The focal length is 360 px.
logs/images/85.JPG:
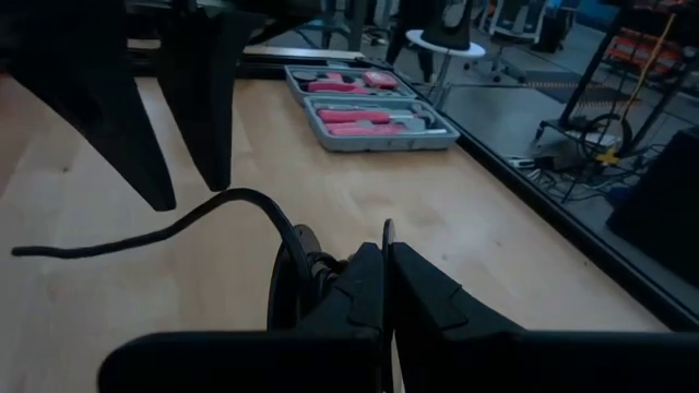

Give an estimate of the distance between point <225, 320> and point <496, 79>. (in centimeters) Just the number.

407.1

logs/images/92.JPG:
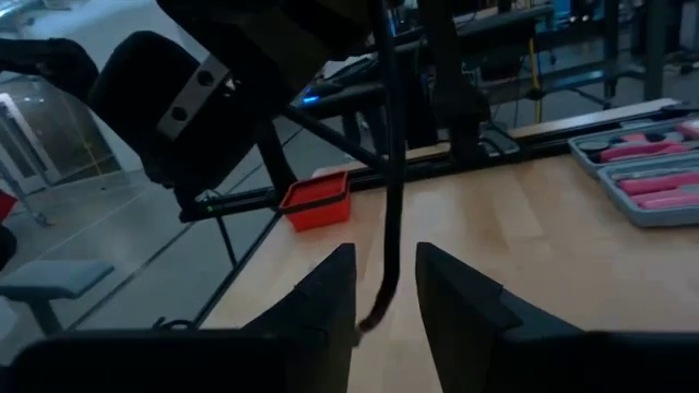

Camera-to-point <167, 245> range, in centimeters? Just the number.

262.6

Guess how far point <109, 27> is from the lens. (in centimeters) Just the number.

444.7

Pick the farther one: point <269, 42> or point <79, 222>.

point <79, 222>

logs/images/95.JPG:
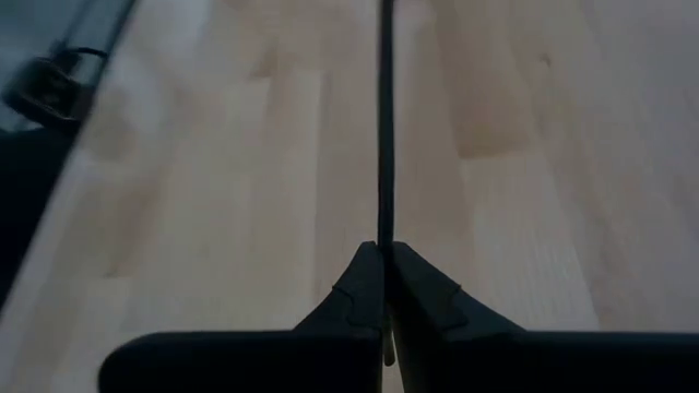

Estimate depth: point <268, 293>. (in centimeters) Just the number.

19.1

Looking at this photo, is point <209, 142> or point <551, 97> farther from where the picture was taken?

point <209, 142>

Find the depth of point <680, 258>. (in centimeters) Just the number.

14.3

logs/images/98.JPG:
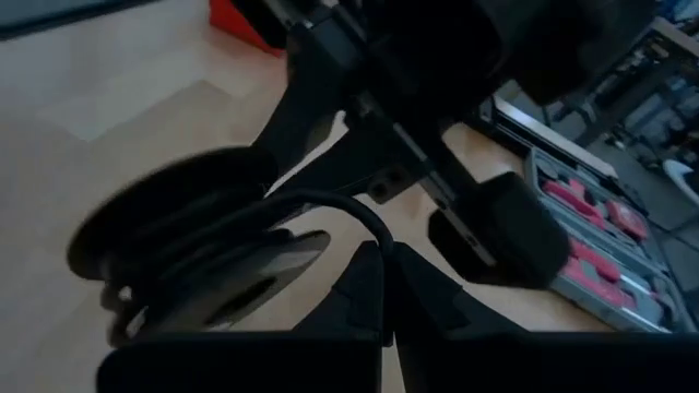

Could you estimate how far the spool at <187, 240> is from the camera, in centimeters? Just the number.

10.4

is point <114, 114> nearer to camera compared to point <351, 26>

no

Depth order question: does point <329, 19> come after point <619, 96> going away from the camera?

no

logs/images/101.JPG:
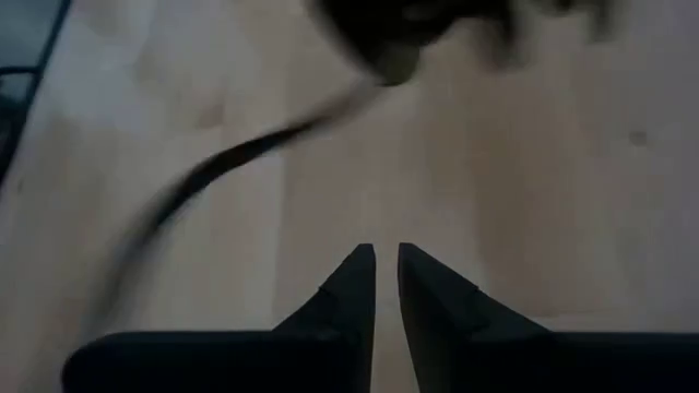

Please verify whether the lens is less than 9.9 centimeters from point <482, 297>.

yes

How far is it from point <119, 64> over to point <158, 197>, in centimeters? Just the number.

13.4

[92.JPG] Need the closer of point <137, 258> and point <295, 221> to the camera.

point <295, 221>

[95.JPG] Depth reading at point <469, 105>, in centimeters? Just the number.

20.3

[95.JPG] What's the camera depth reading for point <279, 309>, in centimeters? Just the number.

18.5

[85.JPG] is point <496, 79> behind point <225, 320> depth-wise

yes

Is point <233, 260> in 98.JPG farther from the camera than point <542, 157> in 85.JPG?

no

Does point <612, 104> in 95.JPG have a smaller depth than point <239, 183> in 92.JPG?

yes

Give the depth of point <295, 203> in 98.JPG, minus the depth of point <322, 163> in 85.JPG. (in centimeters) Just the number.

-29.7

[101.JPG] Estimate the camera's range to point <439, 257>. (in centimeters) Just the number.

13.4

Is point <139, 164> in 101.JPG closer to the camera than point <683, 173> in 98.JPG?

yes

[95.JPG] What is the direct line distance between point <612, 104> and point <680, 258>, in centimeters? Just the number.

7.9

